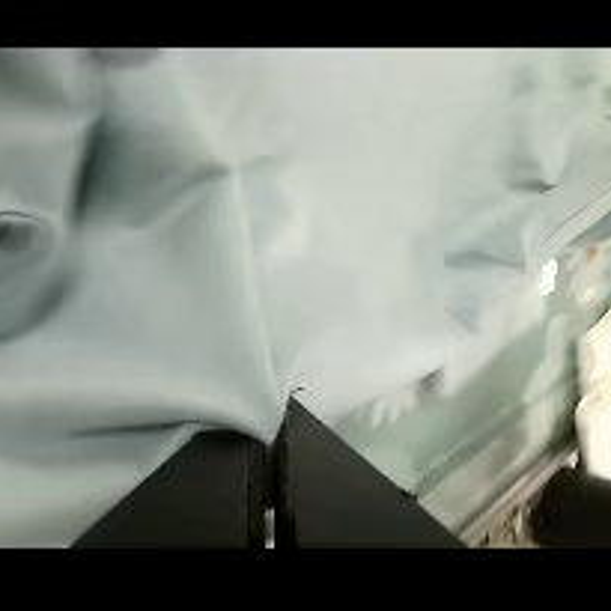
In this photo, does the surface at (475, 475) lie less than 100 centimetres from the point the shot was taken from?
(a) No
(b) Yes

(b) Yes

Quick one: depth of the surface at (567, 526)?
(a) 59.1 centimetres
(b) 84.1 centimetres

(a) 59.1 centimetres

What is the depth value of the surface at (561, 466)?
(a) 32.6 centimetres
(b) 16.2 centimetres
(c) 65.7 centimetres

(c) 65.7 centimetres

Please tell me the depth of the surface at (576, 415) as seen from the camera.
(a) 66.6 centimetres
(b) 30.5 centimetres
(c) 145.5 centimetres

(a) 66.6 centimetres

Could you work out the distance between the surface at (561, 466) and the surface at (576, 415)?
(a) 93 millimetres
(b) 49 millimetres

(b) 49 millimetres

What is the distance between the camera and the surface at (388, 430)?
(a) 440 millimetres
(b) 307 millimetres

(a) 440 millimetres

